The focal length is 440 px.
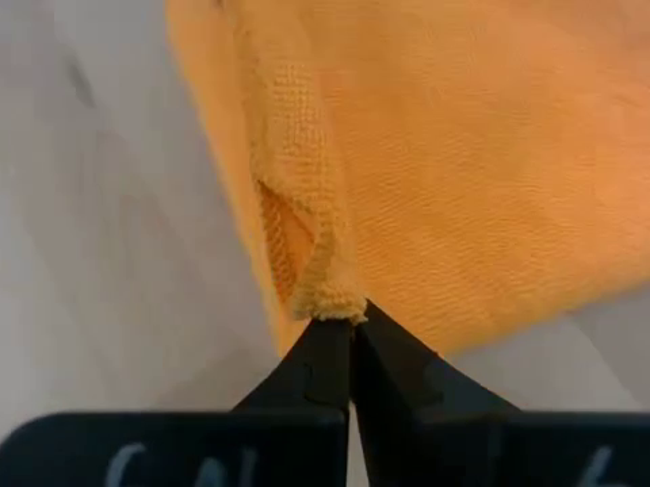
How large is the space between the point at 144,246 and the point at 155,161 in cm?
3.3

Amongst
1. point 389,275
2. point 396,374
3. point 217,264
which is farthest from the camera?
point 217,264

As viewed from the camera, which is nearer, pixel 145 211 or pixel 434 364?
pixel 434 364

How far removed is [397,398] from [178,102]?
0.146m

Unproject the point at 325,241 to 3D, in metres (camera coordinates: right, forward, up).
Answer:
(0.000, 0.103, 0.000)

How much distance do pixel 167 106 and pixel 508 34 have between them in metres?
0.130

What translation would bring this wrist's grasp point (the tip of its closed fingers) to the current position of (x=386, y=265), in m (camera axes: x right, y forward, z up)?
(0.012, 0.027, 0.011)

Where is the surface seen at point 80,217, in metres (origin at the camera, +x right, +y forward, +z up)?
(-0.092, 0.163, 0.010)

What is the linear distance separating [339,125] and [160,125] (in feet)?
0.227

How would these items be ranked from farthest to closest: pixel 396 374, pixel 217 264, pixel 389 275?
pixel 217 264
pixel 389 275
pixel 396 374

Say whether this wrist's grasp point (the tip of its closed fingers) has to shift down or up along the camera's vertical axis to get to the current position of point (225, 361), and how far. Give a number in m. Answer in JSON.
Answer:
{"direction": "down", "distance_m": 0.022}

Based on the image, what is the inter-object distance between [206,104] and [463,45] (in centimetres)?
9.7

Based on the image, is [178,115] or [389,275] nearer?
[389,275]

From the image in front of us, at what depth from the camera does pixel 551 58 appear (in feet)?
0.516

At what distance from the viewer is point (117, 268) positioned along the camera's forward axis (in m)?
0.158

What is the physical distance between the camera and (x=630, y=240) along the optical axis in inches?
5.13

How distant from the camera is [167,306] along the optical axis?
0.504ft

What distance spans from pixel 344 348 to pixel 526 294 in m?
0.074

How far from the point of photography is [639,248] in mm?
130

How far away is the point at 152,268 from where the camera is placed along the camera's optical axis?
0.514 feet

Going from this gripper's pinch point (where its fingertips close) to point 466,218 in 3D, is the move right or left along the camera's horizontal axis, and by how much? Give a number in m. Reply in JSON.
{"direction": "right", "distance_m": 0.038}

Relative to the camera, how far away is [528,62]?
15.8 cm

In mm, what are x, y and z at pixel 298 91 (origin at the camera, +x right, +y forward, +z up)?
(-7, 115, 40)

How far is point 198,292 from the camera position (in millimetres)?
154

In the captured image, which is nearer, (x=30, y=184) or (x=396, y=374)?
(x=396, y=374)

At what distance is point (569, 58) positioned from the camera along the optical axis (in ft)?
0.513

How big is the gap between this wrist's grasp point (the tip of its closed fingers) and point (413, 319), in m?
0.027
